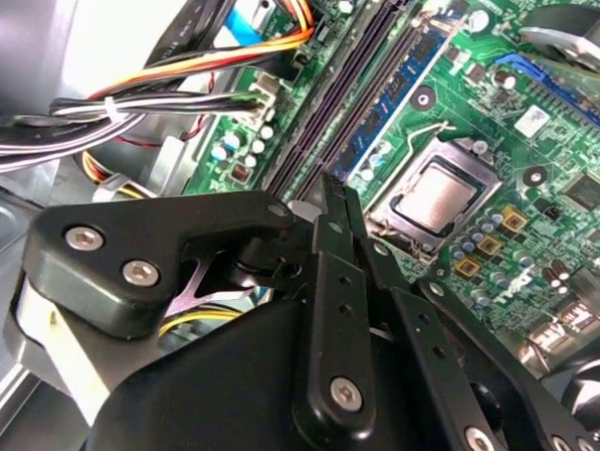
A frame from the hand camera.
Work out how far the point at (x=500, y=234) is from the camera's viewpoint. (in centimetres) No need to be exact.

22

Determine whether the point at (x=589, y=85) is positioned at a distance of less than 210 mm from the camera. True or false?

True

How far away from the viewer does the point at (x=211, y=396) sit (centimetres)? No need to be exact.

6

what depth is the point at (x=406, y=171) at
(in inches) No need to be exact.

8

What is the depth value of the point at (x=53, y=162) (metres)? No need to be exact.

0.17

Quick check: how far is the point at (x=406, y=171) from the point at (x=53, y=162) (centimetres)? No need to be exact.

17

